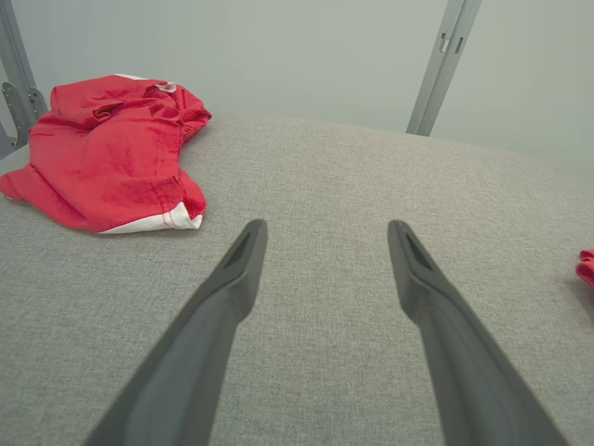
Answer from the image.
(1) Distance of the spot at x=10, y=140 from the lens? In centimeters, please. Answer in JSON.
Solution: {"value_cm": 67.4}
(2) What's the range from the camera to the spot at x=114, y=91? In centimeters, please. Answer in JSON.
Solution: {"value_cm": 33.4}
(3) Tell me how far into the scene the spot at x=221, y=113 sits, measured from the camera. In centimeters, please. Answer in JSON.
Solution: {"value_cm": 39.4}
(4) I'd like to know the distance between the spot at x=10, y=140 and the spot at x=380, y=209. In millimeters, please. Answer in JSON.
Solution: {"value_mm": 833}
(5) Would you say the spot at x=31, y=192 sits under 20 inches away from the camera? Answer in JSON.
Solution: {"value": true}
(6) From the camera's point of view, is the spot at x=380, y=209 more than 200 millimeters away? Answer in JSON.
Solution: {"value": true}
